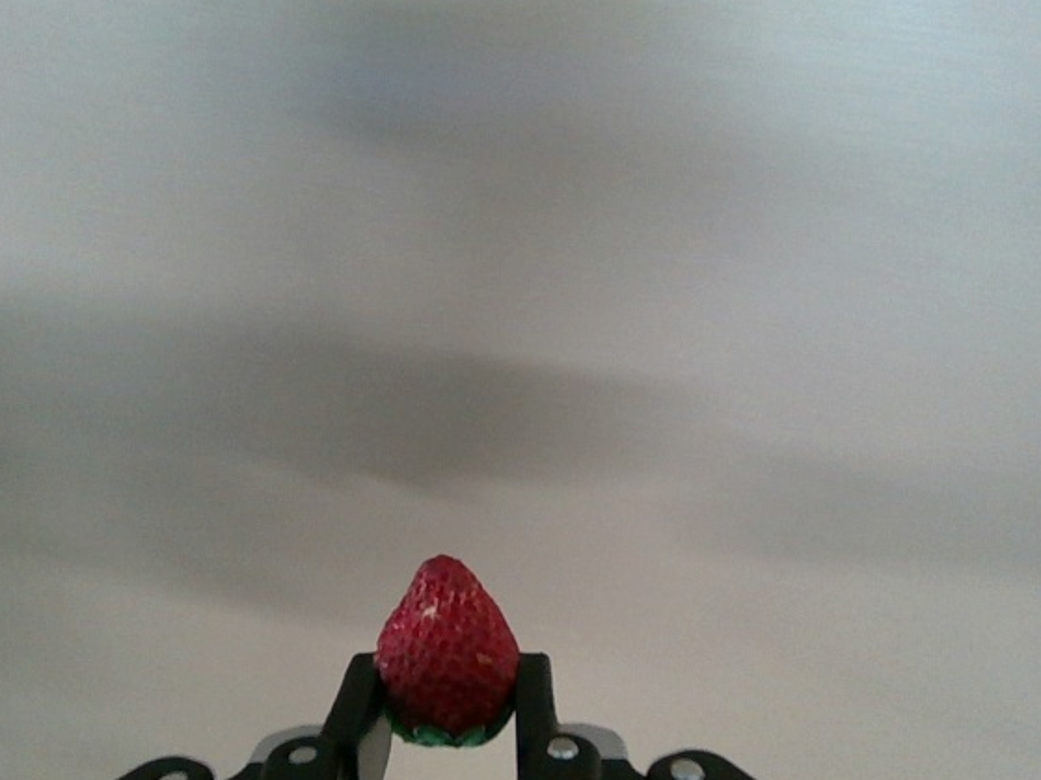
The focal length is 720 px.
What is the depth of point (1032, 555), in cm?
22.6
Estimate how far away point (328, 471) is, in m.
0.269
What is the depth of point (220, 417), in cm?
26.8
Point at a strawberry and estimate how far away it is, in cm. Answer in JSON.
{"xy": [446, 658], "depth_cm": 14.1}
